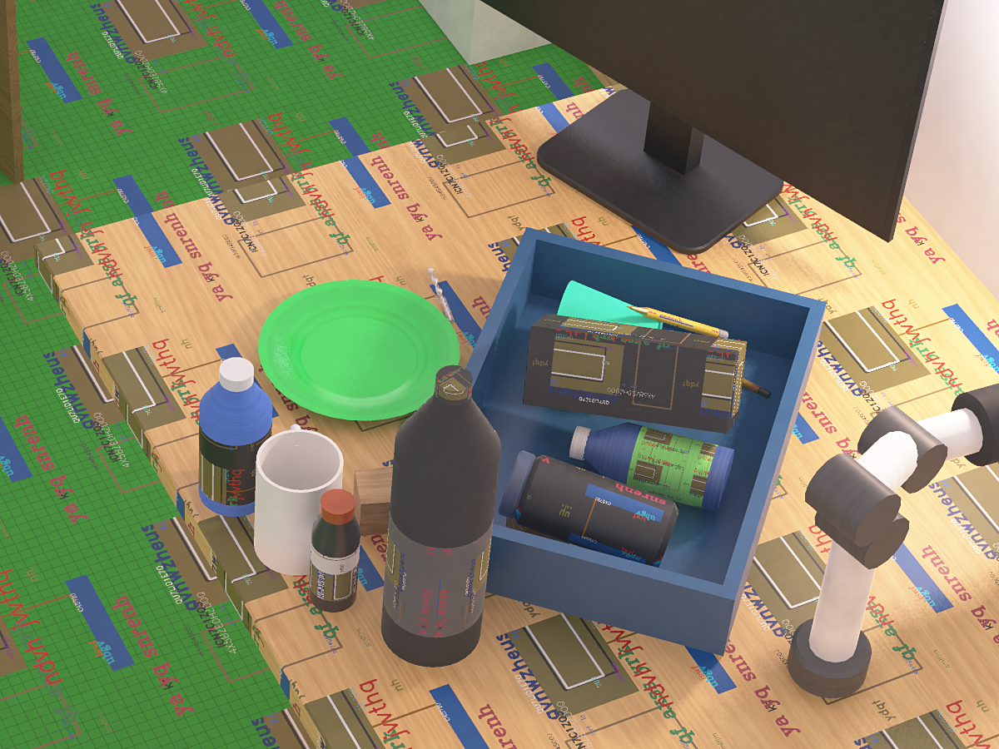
distance camera the mug at (292, 495)
Answer in metres. Roughly is fine. Digits only. 2.5
Estimate how far from the lens the box at (634, 373) is. Answer in metres. Roughly is fine. Digits only. 2.7
The point at (380, 39) nearer to the lens than the point at (860, 713)? (yes/no) No.
Depth of the bottle at (232, 438) from the viewer? Answer in metres. Roughly is fine. Digits only. 2.6
How far is the point at (364, 487) to the jar at (588, 509)? Answer in metres. Roughly is fine. Digits only. 0.2
Could you estimate how far the jar at (588, 509) is from the camera? Answer in metres. Roughly is fine. Digits only. 2.6
Along the viewing direction, how far away is the point at (362, 331)? Answer in metres. Roughly is fine. Digits only. 2.8
